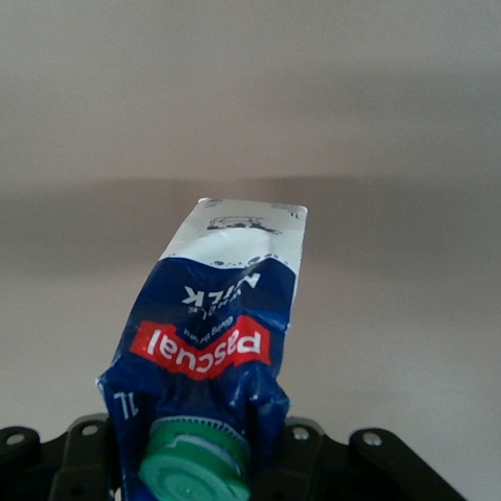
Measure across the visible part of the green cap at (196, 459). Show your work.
Real size: about 3.0 cm
Edge pixels: (143, 459), (248, 459)
Size in pixels = 248 - 143 = 105 px
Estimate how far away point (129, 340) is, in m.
0.131
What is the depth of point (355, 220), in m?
0.385
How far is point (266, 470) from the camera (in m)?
0.094
